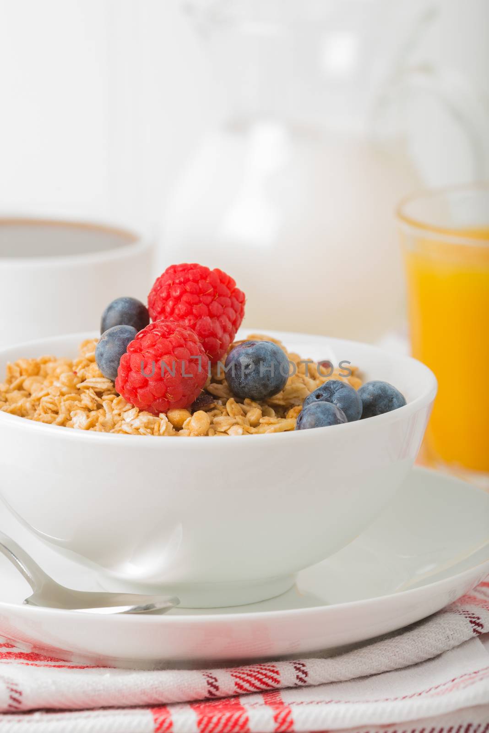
Measured across, the blueberry at (256, 369) comes to 1.4 cm.
